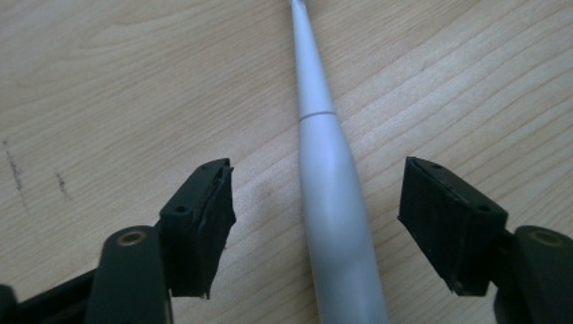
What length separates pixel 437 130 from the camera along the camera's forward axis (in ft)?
0.431

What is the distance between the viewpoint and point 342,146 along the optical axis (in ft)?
0.382

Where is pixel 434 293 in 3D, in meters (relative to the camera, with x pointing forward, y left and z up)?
(0.120, -0.061, -0.054)

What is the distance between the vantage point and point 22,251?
0.143m

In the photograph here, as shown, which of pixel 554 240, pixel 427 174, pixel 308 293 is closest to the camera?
pixel 554 240

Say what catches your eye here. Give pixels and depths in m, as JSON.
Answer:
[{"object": "toothbrush", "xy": [331, 203], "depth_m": 0.110}, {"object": "bench", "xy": [102, 81], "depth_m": 0.154}]

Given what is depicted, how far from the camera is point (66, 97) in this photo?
0.154 metres

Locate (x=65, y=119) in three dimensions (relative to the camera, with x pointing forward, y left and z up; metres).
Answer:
(0.152, 0.116, 0.022)

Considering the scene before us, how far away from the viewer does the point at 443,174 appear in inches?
3.22

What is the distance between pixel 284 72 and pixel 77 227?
0.126 metres

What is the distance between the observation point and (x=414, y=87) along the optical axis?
136mm

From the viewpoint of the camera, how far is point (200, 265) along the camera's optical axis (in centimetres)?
7.1

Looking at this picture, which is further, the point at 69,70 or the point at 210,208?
the point at 69,70

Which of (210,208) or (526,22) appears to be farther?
(526,22)

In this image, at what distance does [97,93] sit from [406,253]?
17.0 cm

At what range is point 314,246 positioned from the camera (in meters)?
0.111

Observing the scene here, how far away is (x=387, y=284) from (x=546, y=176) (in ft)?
0.268

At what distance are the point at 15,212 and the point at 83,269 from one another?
0.048 metres
